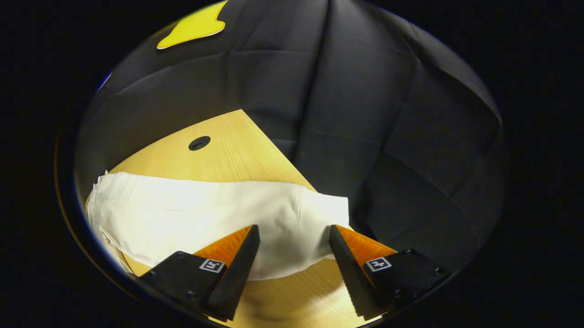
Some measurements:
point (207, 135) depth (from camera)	281 mm
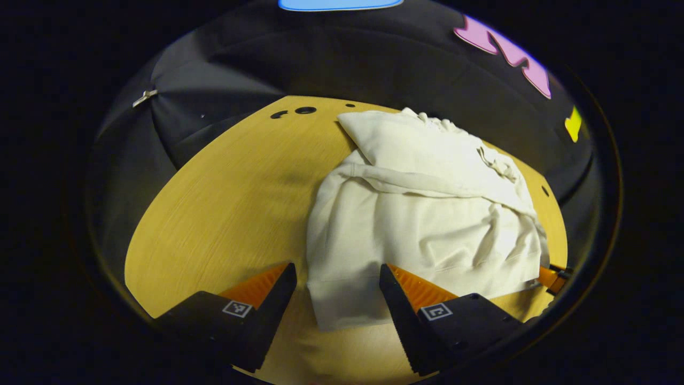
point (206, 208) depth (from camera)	186 mm
